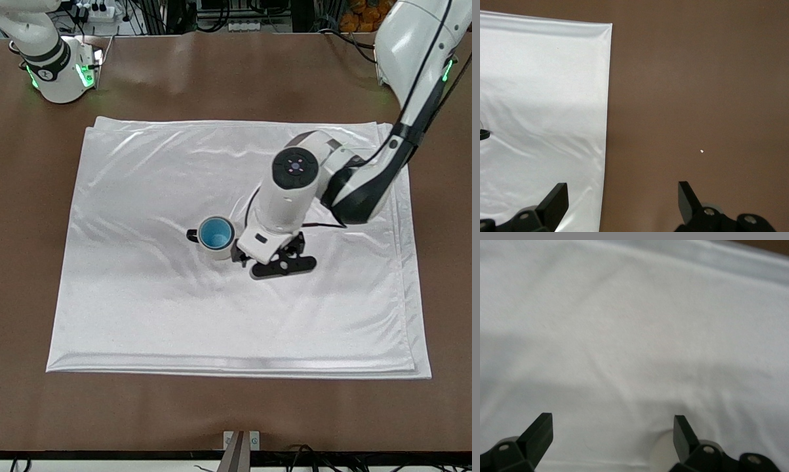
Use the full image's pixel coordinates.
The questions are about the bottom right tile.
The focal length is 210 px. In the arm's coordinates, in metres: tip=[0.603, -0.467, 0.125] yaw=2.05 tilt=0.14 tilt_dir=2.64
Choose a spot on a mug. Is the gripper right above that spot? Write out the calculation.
Mug: at (660, 455)
Going straight down, the gripper lands at: (608, 390)
Gap right in the picture ≈ 0.073 m
Gap up in the picture ≈ -0.096 m
Picture right, in the arm's axes = (cos(yaw), sin(yaw)) = (cos(2.05), sin(2.05)) = (-0.461, 0.887)
Picture up, in the arm's axes = (-sin(yaw), cos(yaw)) = (-0.887, -0.461)
Move = gap right × picture right + gap up × picture up = 0.073 × (-0.461, 0.887) + (-0.096) × (-0.887, -0.461) = (0.051, 0.109) m
Goal = tip + move = (0.603, -0.467) + (0.051, 0.109) = (0.654, -0.358) m
Length of the move = √(0.051² + 0.109²) = 0.120 m
Lined up (within 0.02 m)? 0.120 ≥ 0.02, so no
